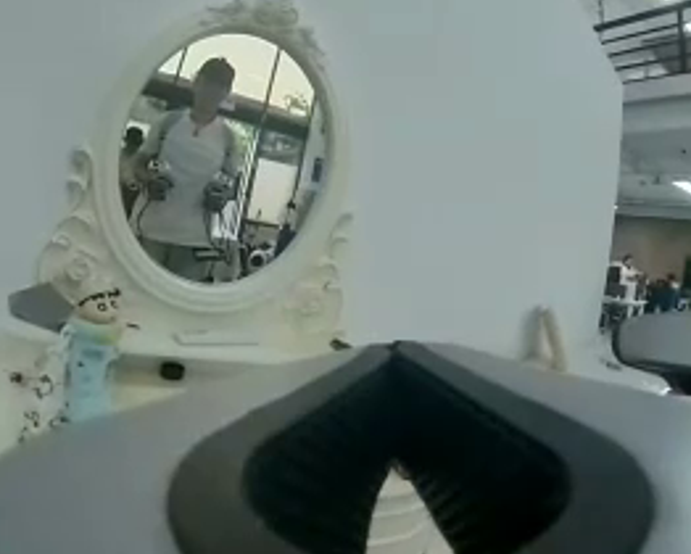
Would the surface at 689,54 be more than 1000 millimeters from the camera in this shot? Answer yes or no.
Yes
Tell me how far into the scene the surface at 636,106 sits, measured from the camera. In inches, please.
112.2 inches
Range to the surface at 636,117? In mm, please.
2878 millimeters
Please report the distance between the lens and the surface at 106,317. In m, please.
0.565 meters
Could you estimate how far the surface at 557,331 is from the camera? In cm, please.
131.5 centimeters
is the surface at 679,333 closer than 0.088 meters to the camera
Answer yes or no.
No
